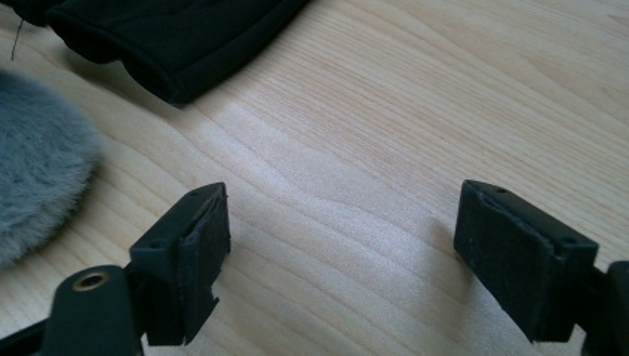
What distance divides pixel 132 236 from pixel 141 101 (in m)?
0.06

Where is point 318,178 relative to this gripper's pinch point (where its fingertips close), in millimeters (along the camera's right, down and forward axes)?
(-7, -6, 6)

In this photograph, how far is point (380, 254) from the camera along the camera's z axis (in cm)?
10.4

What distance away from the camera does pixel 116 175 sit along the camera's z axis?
119 millimetres

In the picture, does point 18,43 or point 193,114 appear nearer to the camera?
point 193,114

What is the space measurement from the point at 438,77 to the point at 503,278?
0.10 metres

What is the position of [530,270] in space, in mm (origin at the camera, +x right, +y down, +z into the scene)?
(42, 18, 63)

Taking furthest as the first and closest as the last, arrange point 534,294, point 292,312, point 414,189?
1. point 414,189
2. point 292,312
3. point 534,294

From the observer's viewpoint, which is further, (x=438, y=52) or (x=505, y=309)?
(x=438, y=52)

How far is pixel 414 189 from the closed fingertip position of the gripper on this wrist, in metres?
0.03

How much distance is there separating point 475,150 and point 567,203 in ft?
0.12

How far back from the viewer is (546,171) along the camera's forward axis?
12.0cm

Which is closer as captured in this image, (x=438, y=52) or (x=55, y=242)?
(x=55, y=242)

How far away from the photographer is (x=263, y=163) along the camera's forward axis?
121 millimetres

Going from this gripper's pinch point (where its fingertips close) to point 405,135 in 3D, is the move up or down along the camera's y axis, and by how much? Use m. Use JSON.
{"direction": "up", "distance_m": 0.023}

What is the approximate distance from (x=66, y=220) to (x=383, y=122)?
0.12 metres

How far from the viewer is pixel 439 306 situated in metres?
0.10

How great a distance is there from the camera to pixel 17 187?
0.09m

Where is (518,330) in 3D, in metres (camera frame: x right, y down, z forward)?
(0.059, 0.044, 0.093)

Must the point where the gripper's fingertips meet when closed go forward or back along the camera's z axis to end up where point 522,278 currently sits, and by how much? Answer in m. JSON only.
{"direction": "back", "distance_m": 0.047}

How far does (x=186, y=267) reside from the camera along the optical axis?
0.06 meters

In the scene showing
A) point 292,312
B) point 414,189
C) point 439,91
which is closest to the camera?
point 292,312

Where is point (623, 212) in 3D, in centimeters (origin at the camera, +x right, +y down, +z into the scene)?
(10.9, 1.2, 11.2)

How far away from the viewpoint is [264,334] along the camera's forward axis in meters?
0.09

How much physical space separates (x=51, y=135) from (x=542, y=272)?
0.457ft

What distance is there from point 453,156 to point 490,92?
0.04 m

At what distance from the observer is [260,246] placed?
0.10 meters
